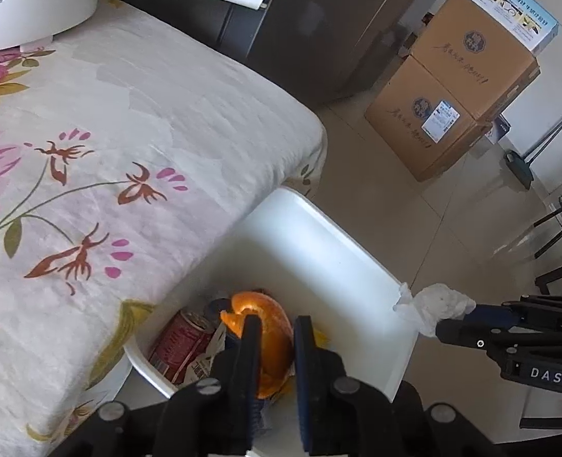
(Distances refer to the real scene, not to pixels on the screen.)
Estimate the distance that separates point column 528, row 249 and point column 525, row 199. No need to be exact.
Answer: 26 inches.
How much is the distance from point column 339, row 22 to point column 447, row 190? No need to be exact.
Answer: 31 inches.
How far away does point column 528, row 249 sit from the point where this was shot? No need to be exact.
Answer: 50 inches.
